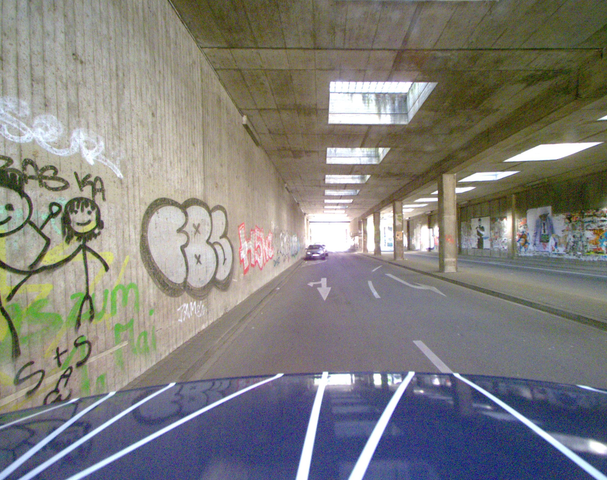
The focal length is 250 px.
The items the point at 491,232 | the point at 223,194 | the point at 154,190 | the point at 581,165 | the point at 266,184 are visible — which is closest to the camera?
the point at 154,190

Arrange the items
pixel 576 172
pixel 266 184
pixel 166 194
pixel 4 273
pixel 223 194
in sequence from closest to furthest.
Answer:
pixel 4 273 → pixel 166 194 → pixel 223 194 → pixel 266 184 → pixel 576 172

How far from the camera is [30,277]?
205cm

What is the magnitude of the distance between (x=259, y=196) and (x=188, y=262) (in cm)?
506

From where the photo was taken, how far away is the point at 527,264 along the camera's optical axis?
14.1 metres

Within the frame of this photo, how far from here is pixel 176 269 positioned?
387cm

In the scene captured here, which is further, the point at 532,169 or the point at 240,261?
the point at 532,169

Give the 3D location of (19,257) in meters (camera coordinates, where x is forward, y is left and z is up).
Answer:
(1.97, 1.97, -0.12)

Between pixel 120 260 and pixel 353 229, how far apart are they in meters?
39.6

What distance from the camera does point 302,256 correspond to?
25260 millimetres

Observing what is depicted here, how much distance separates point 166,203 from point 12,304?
6.51ft

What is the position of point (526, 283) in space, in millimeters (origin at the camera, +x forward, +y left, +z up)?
(8281, -7896, -1518)

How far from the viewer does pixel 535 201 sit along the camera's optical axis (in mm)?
14766

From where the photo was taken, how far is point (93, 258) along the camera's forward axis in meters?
2.54

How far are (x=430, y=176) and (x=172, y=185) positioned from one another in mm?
10870

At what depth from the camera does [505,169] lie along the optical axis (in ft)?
37.0

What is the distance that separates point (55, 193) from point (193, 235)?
215cm

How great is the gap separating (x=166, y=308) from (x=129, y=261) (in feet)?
3.04

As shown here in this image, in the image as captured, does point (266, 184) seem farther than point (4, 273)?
Yes

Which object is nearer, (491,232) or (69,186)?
(69,186)

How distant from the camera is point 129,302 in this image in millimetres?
2952

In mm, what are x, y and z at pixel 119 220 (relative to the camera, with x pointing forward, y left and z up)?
(2860, 1914, 198)

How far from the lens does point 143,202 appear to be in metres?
3.22
